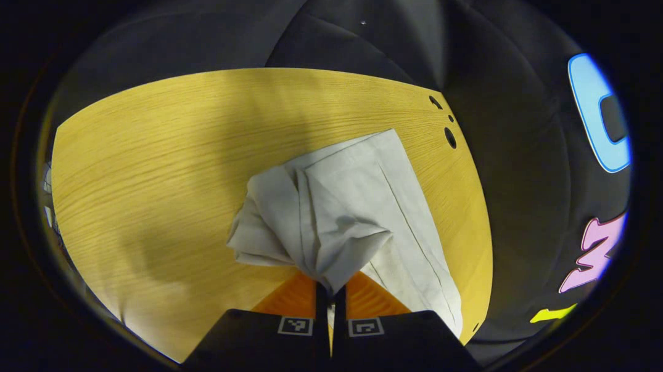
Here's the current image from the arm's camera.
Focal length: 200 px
Q: So how far away from us is the point at column 349, row 196 in this picture?
[a] 4.2 in
[b] 6.7 in
[c] 17.3 in
[d] 10.7 in
A: [b]
Q: The trousers seen at column 346, row 213 or the point at column 420, row 93: which one is nearer the camera?
[a] the point at column 420, row 93
[b] the trousers seen at column 346, row 213
A: [b]
Q: Please estimate how far the point at column 418, row 255 lies from the trousers seen at column 346, row 213.
[a] 7.3 in
[b] 5.0 in
[c] 10.7 in
A: [b]
Q: Any idea how far the point at column 399, row 214 is from the point at column 349, row 196?
[a] 4.7 in
[b] 2.8 in
[c] 1.7 in
[d] 1.0 in
A: [b]
